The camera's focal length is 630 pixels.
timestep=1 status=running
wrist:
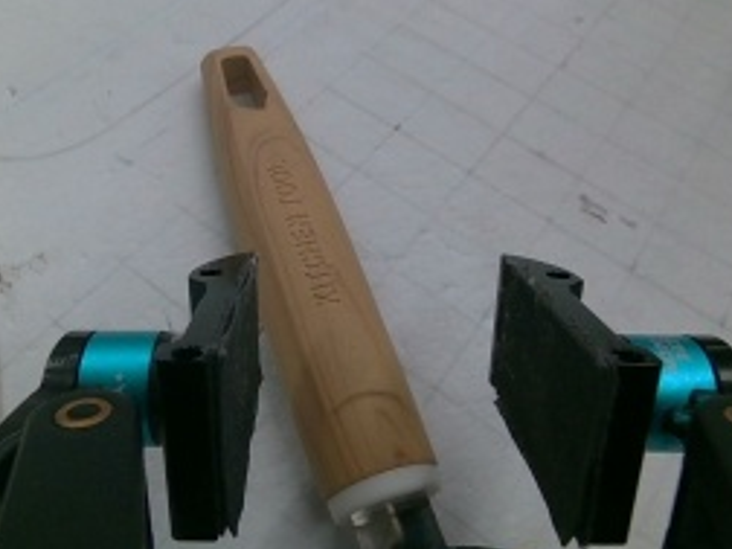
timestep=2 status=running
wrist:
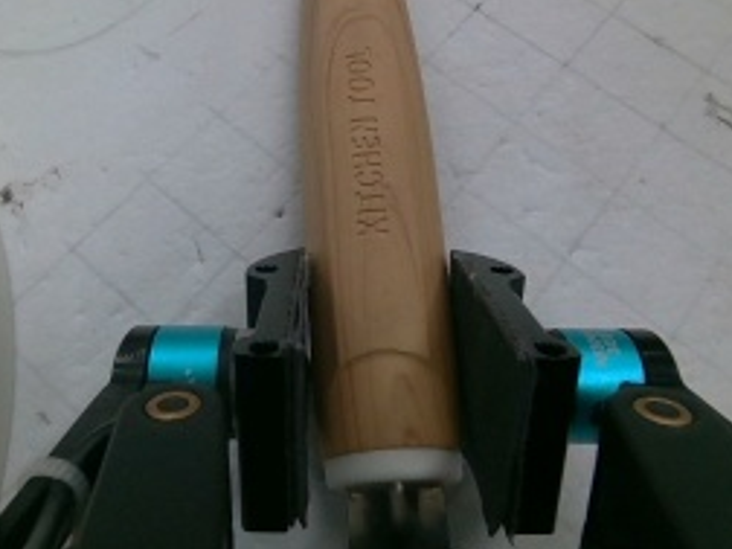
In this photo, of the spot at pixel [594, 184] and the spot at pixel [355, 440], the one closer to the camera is the spot at pixel [355, 440].
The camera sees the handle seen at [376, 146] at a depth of 3.9 in.
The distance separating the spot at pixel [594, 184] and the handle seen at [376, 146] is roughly 2.1 in.
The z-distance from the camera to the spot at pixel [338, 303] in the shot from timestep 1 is 4.7 in.
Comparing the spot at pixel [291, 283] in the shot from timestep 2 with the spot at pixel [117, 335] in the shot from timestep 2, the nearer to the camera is the spot at pixel [291, 283] in the shot from timestep 2.
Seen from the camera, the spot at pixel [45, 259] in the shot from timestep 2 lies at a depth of 4.4 in.
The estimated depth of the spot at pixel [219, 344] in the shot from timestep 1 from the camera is 2.9 in.
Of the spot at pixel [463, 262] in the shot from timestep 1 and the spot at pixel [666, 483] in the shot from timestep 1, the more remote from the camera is the spot at pixel [463, 262] in the shot from timestep 1.
